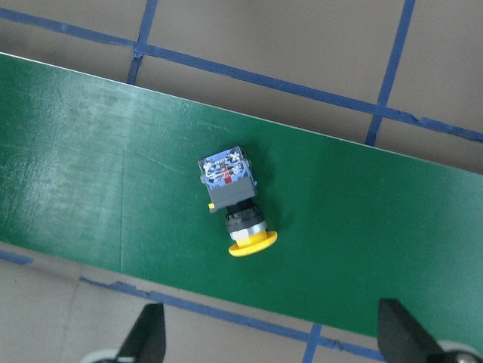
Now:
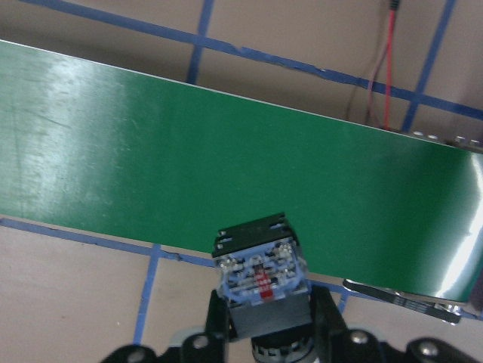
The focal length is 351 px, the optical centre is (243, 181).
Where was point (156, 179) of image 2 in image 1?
[358, 256]
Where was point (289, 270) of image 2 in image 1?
moved
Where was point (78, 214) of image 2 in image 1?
[269, 293]
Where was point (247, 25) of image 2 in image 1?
[429, 96]
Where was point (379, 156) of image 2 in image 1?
out of view
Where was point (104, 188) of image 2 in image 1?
[300, 264]
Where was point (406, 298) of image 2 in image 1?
out of view
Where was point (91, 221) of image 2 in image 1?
[282, 301]
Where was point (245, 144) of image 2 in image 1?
[460, 218]
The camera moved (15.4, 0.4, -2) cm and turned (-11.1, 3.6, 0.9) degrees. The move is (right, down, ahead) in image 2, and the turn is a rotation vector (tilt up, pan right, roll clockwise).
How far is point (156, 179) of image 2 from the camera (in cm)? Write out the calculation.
In image 1: (358, 256)
Lens distortion: small
Without the rotation = (358, 256) rotated by (11.1, -3.6, -0.9) degrees = (332, 185)
Disparity in x = 332 - 156 = 176 px
Pixels from centre = 332 - 243 = 89 px
Depth = (focal length * move right - pixels from centre * move ahead) / disparity = (351 * 15.4 - 89 * (-2)) / 176 = (5405.4 - (-178)) / 176 = 5583.4 / 176 = 31.7 cm
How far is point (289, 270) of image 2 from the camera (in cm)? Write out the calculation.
In image 1: it moved, so can't triangulate
Depth ~ 14.3 cm
